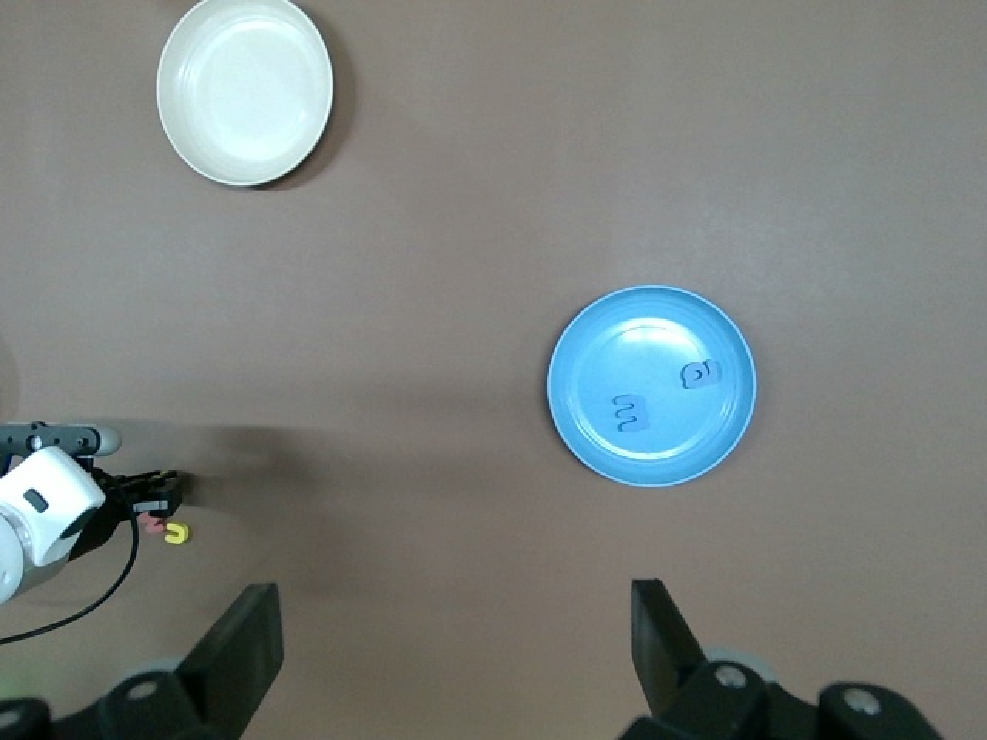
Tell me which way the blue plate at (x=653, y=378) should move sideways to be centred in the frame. left
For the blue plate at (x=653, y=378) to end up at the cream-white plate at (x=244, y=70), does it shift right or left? left
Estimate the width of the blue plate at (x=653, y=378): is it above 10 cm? Yes.
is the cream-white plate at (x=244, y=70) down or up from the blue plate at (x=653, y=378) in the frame up
